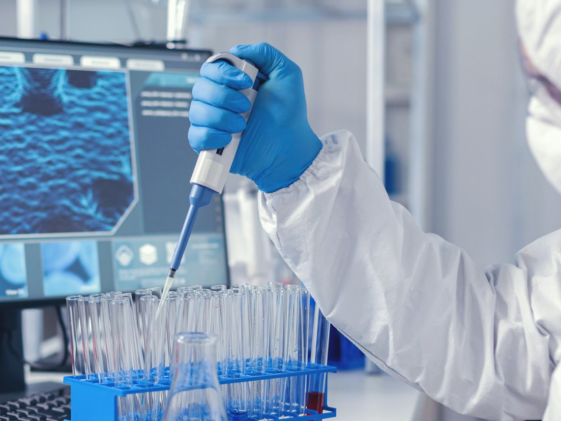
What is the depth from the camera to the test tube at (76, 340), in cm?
99.0
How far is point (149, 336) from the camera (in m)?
0.976
